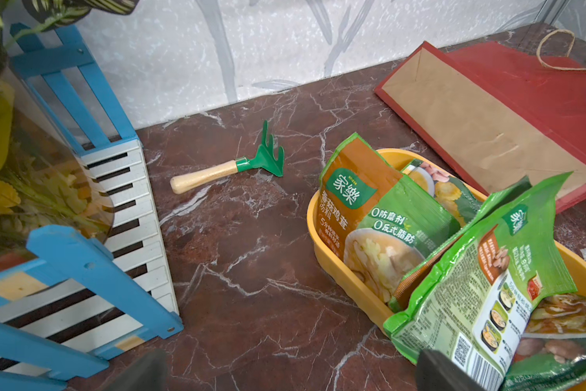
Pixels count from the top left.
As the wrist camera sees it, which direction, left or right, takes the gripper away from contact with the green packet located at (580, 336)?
left
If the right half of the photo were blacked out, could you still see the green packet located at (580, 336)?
no
